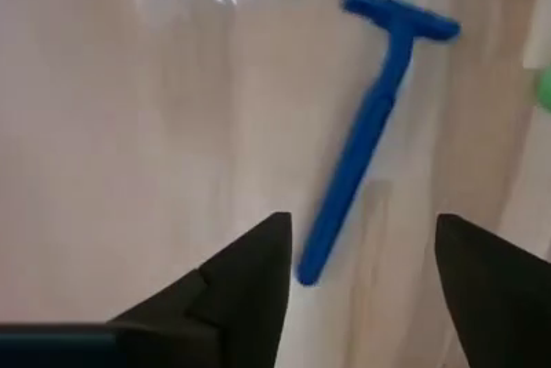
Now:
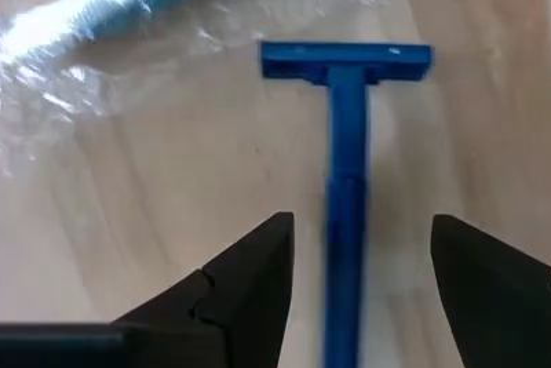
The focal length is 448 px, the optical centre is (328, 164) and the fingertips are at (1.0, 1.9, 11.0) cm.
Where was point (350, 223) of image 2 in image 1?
[374, 128]
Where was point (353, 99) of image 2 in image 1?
[403, 45]
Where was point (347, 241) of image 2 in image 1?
[367, 140]
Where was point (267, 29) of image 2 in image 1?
out of view
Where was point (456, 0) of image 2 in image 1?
out of view
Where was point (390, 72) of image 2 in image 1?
[427, 32]
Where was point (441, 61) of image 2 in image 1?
[458, 35]
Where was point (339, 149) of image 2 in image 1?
[385, 76]
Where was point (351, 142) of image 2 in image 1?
[394, 74]
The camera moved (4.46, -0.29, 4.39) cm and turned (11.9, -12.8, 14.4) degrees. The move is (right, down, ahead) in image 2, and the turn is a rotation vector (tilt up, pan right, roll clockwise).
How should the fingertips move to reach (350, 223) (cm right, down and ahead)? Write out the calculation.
Same point in image 1: (374, 128)
Lens distortion: small
Without the rotation = (374, 128) rotated by (-11.9, 12.8, -14.4) degrees = (480, 197)
Parallax in x = 480 - 350 = 130 px
Pixels from centre = 480 - 328 = 152 px
Depth = (focal length * move right - pixels from centre * move ahead) / parallax = (448 * 4.46 - 152 * 4.39) / 130 = (1998.08 - 667.28) / 130 = 1330.8 / 130 = 10.2 cm
Right of the camera = (x - centre x) * depth / focal length = (350 - 328) * 10.2 / 448 = 0.5 cm
Down from the camera = (y - centre y) * depth / focal length = (223 - 164) * 10.2 / 448 = 1.3 cm
Offset = (right, down, depth) - fingertips = (0.5, 1.3, 10.2) - (1.0, 1.9, 11.0) = (-0.5, -0.6, -0.8) cm
If I closed now, would that point be between the fingertips? yes
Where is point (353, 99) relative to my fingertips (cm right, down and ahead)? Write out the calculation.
Same point in image 1: (403, 45)
Lens distortion: small
Without the rotation = (403, 45) rotated by (-11.9, 12.8, -14.4) degrees = (484, 108)
Parallax in x = 484 - 353 = 131 px
Pixels from centre = 484 - 328 = 156 px
Depth = (focal length * move right - pixels from centre * move ahead) / parallax = (448 * 4.46 - 156 * 4.39) / 131 = (1998.08 - 684.84) / 131 = 1313.24 / 131 = 10.0 cm
Right of the camera = (x - centre x) * depth / focal length = (353 - 328) * 10.0 / 448 = 0.6 cm
Down from the camera = (y - centre y) * depth / focal length = (99 - 164) * 10.0 / 448 = -1.5 cm
Offset = (right, down, depth) - fingertips = (0.6, -1.5, 10.0) - (1.0, 1.9, 11.0) = (-0.4, -3.4, -1.0) cm
If I closed now, would that point be between the fingertips? no
